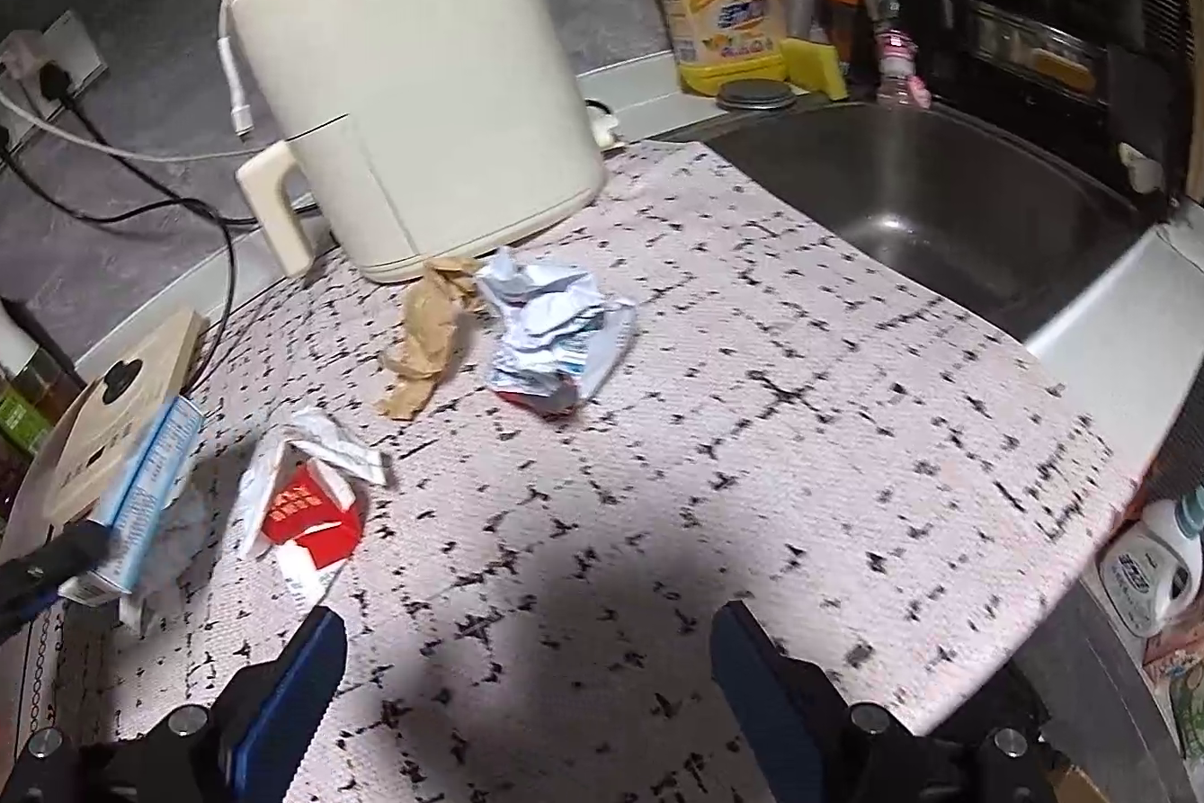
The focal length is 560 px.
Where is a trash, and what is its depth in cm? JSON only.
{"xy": [566, 335], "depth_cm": 22.5}
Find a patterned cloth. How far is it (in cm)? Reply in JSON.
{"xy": [816, 441], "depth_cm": 19.8}
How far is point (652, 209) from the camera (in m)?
0.336
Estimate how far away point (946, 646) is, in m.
0.133
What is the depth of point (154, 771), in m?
0.058
